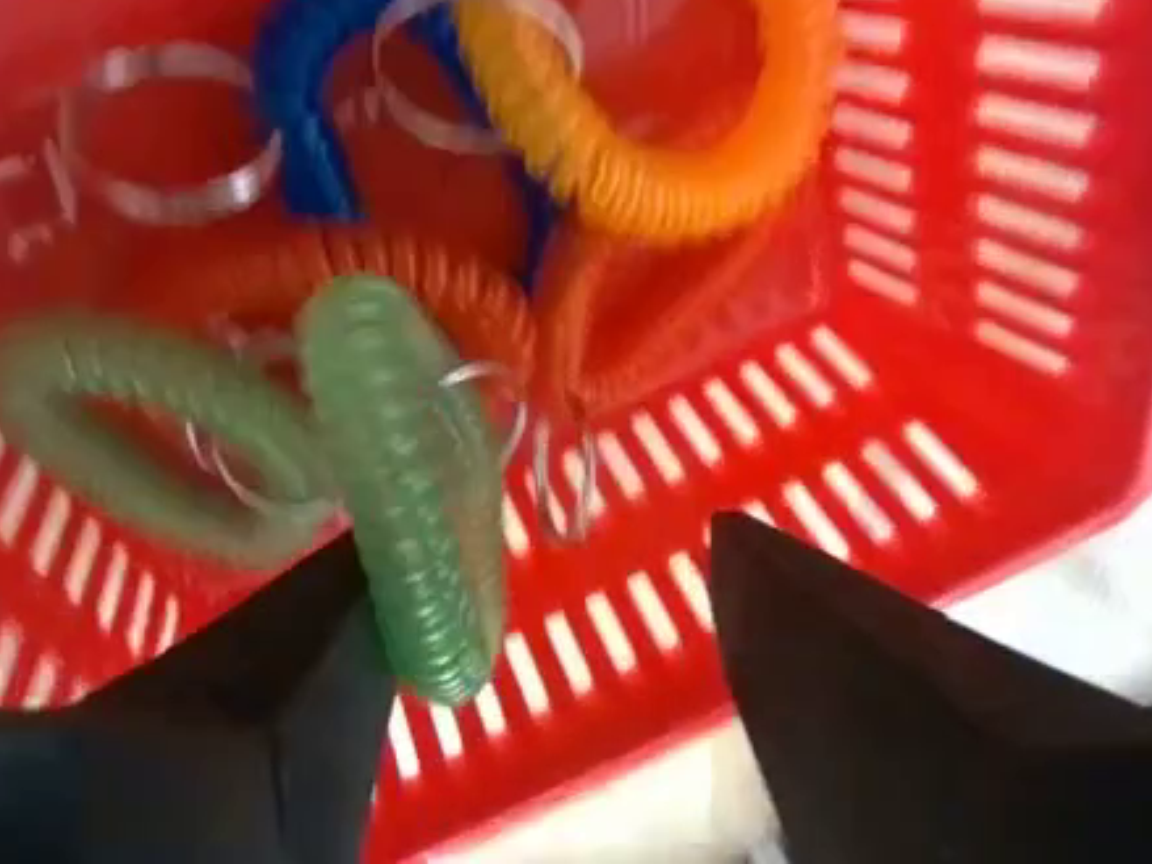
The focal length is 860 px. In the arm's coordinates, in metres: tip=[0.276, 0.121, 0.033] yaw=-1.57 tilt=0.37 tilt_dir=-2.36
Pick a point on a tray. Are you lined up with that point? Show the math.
Tray: at (1027, 313)
Spot straight below the gripper: (523, 426)
Gap right in the image ≈ 0.063 m
Gap up in the image ≈ 0.022 m
Image right, in the arm's axes = (cos(yaw), sin(yaw)) = (cos(-1.57), sin(-1.57)) = (0.001, -1.000)
Image up, in the arm's axes = (-sin(yaw), cos(yaw)) = (1.000, 0.001)
Move = gap right × image right + gap up × image up = 0.063 × (0.001, -1.000) + 0.022 × (1.000, 0.001) = (0.022, -0.063) m
Target = tip + move = (0.276, 0.121) + (0.022, -0.063) = (0.298, 0.058) m
Distance to move = √(0.022² + (-0.063)²) = 0.067 m
Lined up (within 0.02 m)? 0.067 ≥ 0.02, so no
